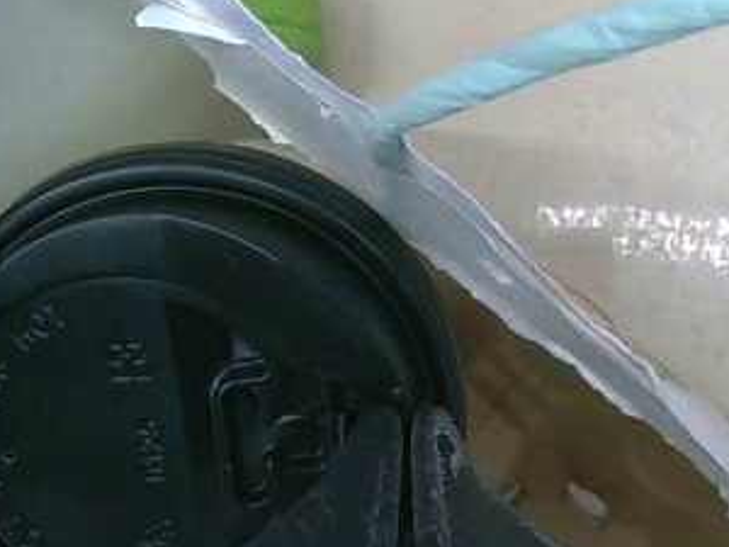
In terms of distance to the camera, between the surface at [341, 64] and the surface at [93, 217] the larger belongs to the surface at [341, 64].
The distance from the camera to the surface at [355, 246] exceeds that to the surface at [280, 543] by five centimetres.
In this image, the depth of the surface at [394, 49] is roughly thirty-eight centimetres.
Relative to the camera, the surface at [234, 543] sits at a depth of fifteen centimetres.
